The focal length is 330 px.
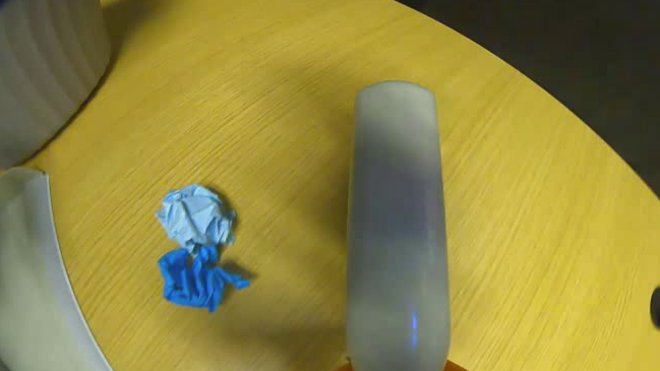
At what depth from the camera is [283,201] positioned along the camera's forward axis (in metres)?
0.200

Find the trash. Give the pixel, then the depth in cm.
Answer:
(194, 280), 16.5 cm

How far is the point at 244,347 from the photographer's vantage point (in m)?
0.158

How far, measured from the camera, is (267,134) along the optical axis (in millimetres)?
221

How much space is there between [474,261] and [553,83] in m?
0.247

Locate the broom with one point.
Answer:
(395, 243)

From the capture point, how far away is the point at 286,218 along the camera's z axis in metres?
0.195

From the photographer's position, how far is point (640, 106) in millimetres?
203

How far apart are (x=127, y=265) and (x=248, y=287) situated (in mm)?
86

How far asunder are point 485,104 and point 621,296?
0.752 feet

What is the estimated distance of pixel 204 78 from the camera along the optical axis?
0.244m

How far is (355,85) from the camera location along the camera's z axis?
0.248 metres

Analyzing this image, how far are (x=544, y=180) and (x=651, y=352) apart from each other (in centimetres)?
23.1

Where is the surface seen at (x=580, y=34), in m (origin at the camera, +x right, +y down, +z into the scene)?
(0.216, -0.175, 0.204)

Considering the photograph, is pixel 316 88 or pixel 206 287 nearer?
pixel 206 287

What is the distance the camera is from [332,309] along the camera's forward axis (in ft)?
0.563

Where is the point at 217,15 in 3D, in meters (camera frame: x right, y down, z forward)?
(-0.129, -0.209, 0.291)

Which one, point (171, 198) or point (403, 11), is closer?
point (171, 198)
